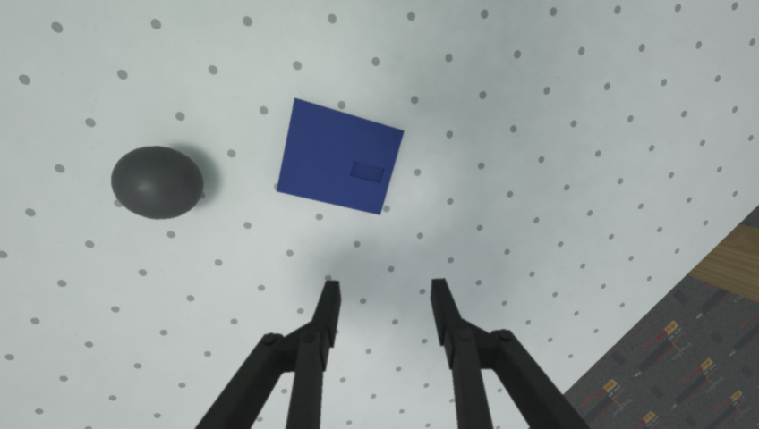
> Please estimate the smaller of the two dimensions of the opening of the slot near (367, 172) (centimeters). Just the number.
1
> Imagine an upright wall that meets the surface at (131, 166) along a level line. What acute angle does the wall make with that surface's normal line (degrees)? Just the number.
35
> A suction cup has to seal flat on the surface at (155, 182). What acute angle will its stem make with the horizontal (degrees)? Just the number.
66
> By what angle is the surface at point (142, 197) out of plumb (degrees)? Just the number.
79
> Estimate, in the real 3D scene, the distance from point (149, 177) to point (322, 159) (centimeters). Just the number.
9
